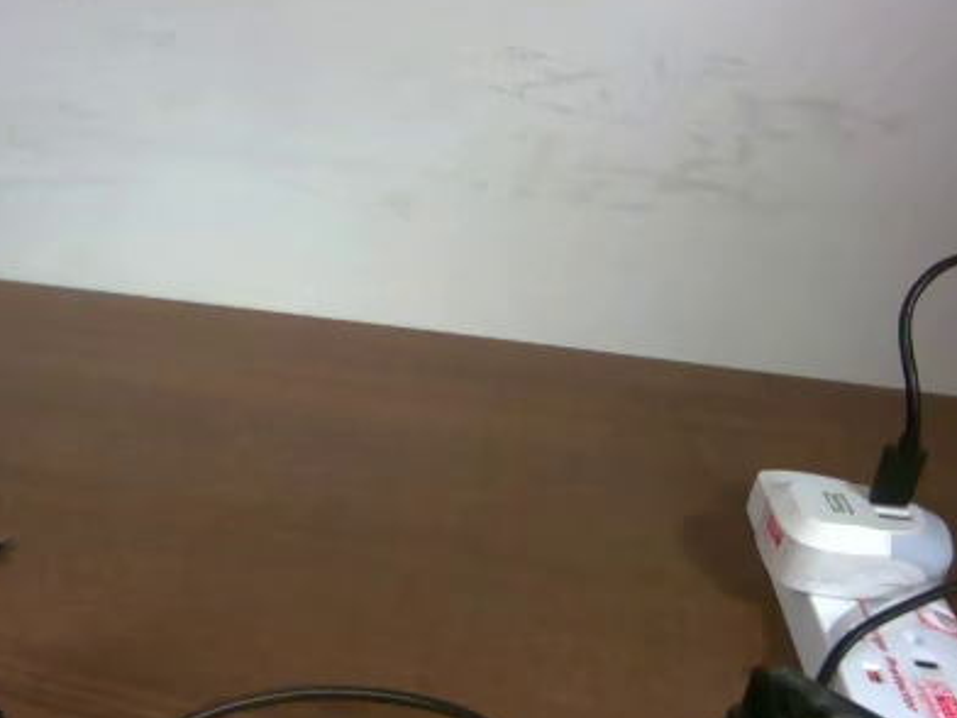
Operator: Rotating the image by a full turn, which half holds the white adapter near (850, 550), left or right?
Robot: Right
Operator: If the photo were rotated a quarter turn counterclockwise, would the white adapter end up nearer the bottom or top?
Robot: Top
